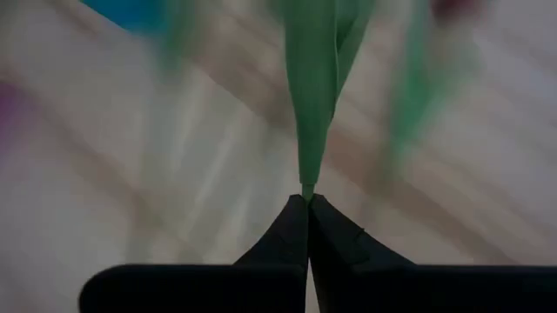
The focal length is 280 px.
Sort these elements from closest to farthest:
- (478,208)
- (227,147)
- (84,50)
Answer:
(478,208) < (227,147) < (84,50)

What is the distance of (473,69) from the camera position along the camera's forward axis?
20.0 centimetres

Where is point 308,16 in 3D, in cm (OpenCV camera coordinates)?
(2.1, -11.3, 22.4)

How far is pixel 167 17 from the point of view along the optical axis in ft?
0.868

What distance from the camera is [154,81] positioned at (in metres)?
0.257

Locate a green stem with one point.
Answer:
[311,103]

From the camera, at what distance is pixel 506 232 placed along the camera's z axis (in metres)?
0.181

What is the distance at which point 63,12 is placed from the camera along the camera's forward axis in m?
0.295

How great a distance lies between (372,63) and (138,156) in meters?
0.210

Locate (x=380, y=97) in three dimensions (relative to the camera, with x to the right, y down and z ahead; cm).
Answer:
(7.4, -4.5, 21.1)

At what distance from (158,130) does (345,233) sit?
21.9 cm

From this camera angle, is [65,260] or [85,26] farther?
[85,26]

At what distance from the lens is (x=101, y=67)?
0.894 ft

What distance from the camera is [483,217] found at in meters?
0.185

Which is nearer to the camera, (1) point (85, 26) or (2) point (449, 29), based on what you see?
(2) point (449, 29)

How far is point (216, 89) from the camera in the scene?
242 mm

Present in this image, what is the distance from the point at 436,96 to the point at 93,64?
31.0 cm

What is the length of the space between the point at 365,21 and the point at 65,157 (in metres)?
0.294
